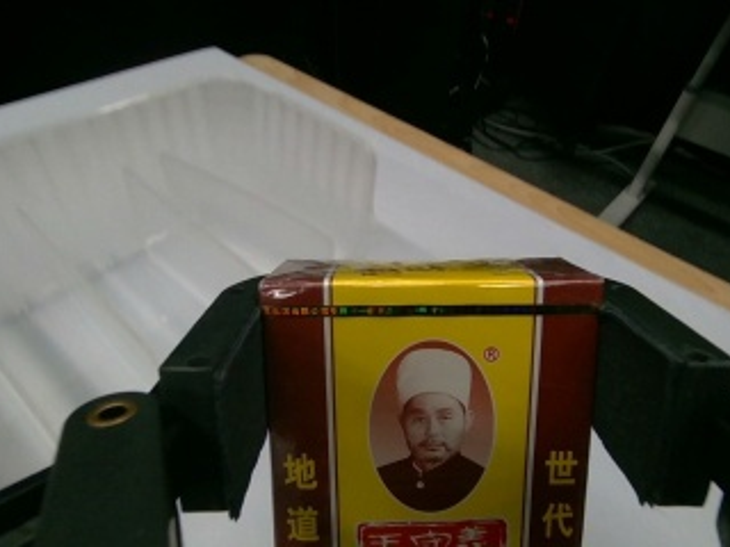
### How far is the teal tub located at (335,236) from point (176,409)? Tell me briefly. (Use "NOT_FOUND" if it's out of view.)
NOT_FOUND

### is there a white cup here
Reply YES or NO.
NO.

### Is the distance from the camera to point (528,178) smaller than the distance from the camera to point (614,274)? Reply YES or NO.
NO.

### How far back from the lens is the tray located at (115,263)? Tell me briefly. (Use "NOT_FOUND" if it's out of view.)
From the viewpoint of this photo, the tray located at (115,263) is 12.6 in away.

